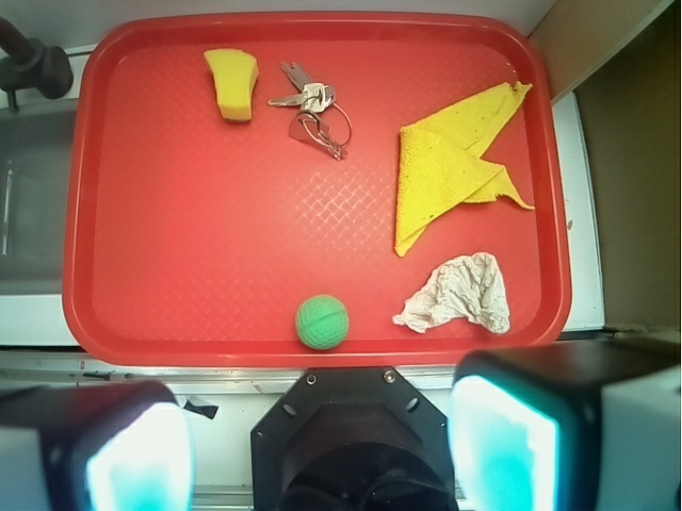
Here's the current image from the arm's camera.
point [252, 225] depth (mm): 290
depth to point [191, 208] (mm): 291
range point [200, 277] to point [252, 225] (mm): 60
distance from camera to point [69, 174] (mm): 283
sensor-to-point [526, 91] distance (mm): 298
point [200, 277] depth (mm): 286
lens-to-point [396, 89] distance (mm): 303
